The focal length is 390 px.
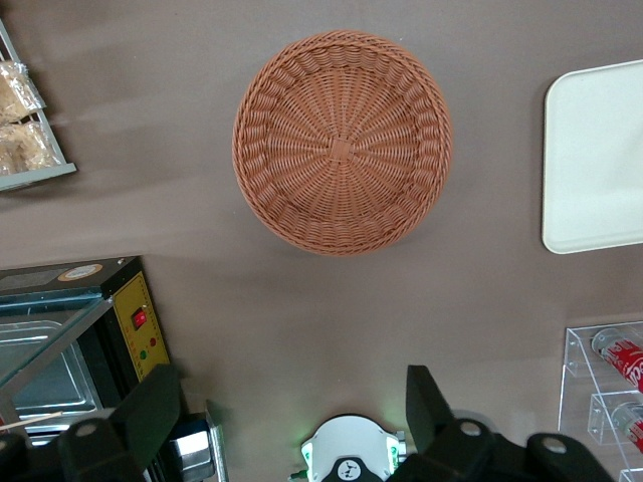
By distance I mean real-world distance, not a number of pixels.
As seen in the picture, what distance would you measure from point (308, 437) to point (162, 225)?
0.490 metres

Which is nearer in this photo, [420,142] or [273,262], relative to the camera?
[420,142]

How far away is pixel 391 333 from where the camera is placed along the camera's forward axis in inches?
26.61

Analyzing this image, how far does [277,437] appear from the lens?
0.761 metres

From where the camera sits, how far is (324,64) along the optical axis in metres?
0.516

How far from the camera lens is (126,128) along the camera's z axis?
0.572 m

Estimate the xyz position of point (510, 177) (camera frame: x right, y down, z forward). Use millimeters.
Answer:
(279, -103, 580)

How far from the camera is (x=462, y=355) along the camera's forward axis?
68.7 cm

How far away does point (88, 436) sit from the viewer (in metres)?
0.101

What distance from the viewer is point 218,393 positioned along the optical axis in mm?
729

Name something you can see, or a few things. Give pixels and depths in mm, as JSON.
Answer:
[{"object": "tray", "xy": [603, 160], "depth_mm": 566}, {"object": "basket", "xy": [343, 141], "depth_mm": 555}]

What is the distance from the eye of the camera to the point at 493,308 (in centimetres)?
65.4

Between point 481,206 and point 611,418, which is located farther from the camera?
point 611,418

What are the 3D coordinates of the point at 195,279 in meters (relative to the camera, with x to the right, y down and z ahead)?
(-0.216, 0.056, 0.652)

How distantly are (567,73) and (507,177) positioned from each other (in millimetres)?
152

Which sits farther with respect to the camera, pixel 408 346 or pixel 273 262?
pixel 408 346

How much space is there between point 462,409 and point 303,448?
31.1 cm

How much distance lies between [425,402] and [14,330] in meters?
0.626
